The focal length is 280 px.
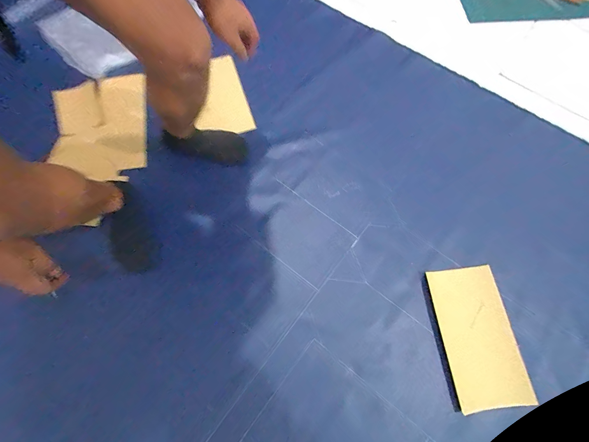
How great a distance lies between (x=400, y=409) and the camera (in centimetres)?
59.2

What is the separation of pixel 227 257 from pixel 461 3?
127.7cm

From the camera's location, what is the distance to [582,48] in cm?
101.5

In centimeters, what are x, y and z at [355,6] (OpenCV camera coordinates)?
(29.9, -104.7, 136.0)

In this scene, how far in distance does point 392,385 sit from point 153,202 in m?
0.756

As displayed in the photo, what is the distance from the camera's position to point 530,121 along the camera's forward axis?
0.825 meters

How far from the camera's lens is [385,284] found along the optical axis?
686 mm

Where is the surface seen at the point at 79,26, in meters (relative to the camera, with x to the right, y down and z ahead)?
(-0.702, -0.635, 0.912)

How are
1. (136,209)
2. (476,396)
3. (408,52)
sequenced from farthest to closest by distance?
(408,52), (136,209), (476,396)

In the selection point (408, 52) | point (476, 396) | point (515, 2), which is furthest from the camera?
point (515, 2)

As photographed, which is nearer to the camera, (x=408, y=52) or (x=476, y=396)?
(x=476, y=396)

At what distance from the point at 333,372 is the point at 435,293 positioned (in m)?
0.301

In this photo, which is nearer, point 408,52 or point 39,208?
point 39,208

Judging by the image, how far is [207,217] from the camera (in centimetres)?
79.7

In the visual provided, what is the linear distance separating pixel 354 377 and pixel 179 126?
0.816 metres

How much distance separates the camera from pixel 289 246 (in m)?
0.729

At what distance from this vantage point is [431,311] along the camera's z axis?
65.5cm

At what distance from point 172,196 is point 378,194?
0.585 metres

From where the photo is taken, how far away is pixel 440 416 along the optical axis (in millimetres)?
580

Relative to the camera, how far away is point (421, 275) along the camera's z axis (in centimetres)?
68.1

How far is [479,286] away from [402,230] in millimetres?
215

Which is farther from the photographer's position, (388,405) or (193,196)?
(193,196)

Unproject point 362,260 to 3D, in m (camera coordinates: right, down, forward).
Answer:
(0.173, 0.100, 0.709)
